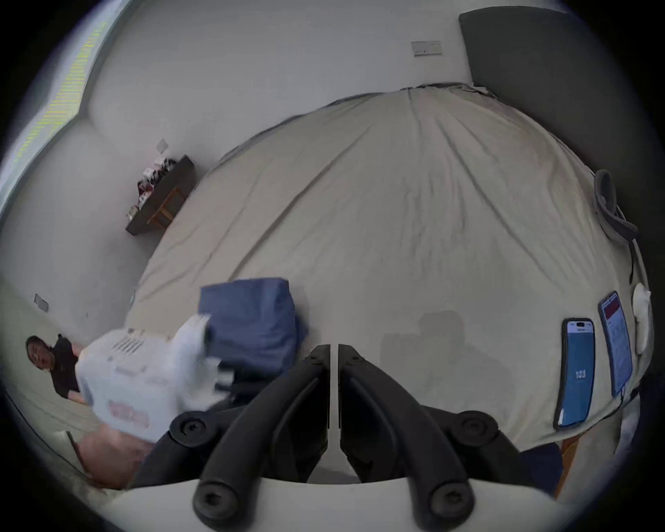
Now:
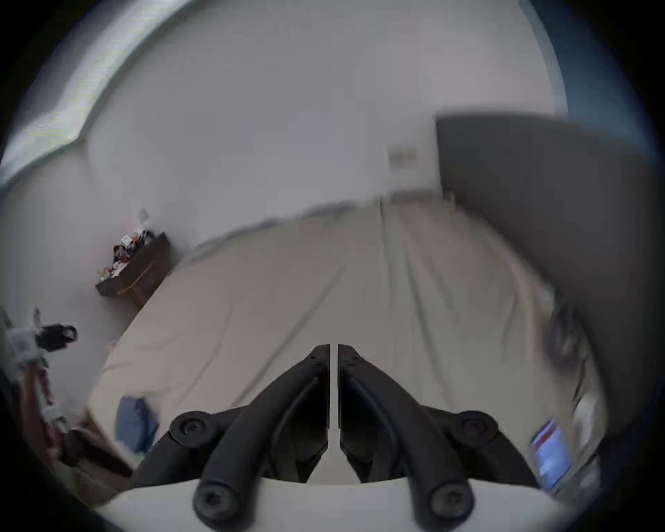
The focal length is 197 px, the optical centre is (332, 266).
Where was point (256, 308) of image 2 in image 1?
[281, 172]
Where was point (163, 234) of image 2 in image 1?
[185, 157]
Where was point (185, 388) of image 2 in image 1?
[205, 259]
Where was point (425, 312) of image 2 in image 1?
[461, 154]
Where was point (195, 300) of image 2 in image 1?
[220, 190]
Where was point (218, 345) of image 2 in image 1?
[242, 211]
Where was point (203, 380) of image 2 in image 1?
[224, 244]
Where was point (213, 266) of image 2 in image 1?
[238, 163]
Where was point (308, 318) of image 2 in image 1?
[335, 166]
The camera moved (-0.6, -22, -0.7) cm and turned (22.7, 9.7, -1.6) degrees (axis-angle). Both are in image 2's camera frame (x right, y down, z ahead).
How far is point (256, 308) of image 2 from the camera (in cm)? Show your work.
In image 1: (281, 172)
Lens distortion: too large to triangulate
Depth by eye ≈ 66.1 cm
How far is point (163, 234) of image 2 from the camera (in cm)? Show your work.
In image 1: (185, 157)
Lens distortion: too large to triangulate
Depth by eye ≈ 136.1 cm
